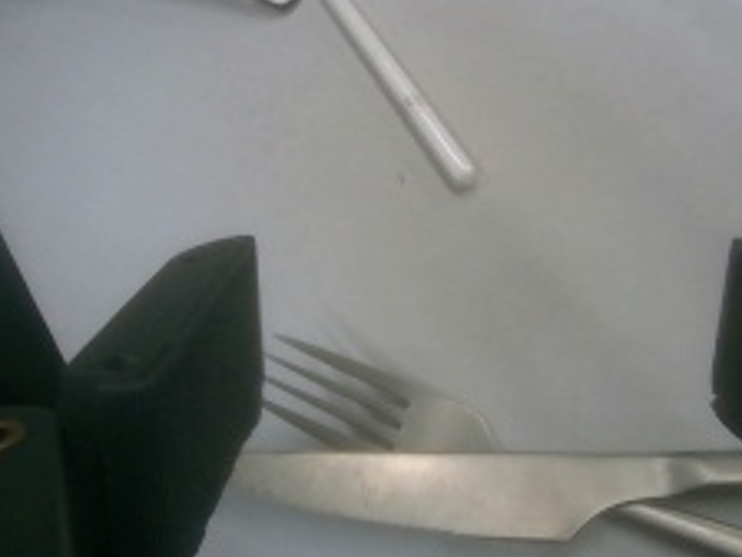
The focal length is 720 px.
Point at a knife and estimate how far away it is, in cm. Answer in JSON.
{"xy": [498, 495], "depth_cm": 17.1}
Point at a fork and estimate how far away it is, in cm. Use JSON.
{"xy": [402, 419], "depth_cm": 18.6}
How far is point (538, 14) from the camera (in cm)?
24.3
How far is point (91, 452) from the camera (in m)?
0.065
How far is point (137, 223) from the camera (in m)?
0.224
